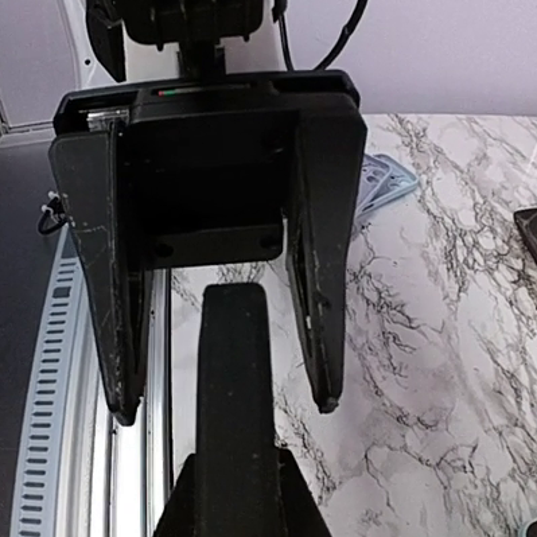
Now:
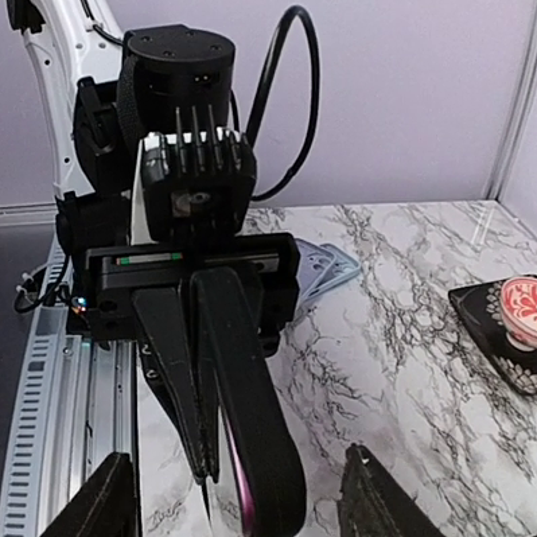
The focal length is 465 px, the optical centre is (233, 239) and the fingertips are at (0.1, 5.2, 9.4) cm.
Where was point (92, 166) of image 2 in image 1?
[105, 43]
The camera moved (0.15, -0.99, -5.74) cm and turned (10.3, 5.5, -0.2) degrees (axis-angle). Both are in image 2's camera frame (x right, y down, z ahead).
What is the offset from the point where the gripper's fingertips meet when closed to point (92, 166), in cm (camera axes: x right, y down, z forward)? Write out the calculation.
Match in image 1: (105, 43)
Lens distortion: significant, but it mostly cancels in the depth
With the camera's turn undone = (105, 43) rotated by (-10.3, -5.5, 0.2) degrees = (65, 131)
Parallax in y = 131 - 166 = -35 px
Pixels from centre = 131 - 239 = -108 px
Depth = (focal length · move down - pixels from centre · move ahead) / parallax = (465 · (-0.99) - (-108) · (-5.74)) / (-35) = (-460.35 - 619.92) / (-35) = -1080.27 / (-35) = 30.9 cm
Right of the camera ≈ -9.8 cm
Down from the camera ≈ -5.0 cm
From the fingertips = (right, down, depth) - fingertips = (-9.8, -5.0, 30.9) - (0.1, 5.2, 9.4) = (-9.9, -10.2, 21.5) cm
Would closing now pinch that exact spot? no
